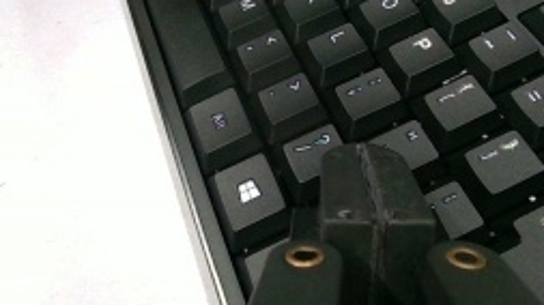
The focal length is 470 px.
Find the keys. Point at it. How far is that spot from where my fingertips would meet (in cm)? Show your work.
Where the fingertips would meet: at (348, 173), depth ≈ 11.2 cm
Keys: at (373, 28), depth ≈ 13.5 cm
Ahead = object depth − fingertip depth = 13.5 − 11.2 = 2.3 cm
Right of the fingertips ≈ 0.9 cm
Down from the fingertips ≈ -4.0 cm
Distance = √(ahead² + right² + down²) = √(2.3² + 0.9² + (-4.0)²) = 4.7 cm
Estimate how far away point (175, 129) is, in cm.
13.5
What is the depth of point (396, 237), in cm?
6.9
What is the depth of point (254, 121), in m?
0.133
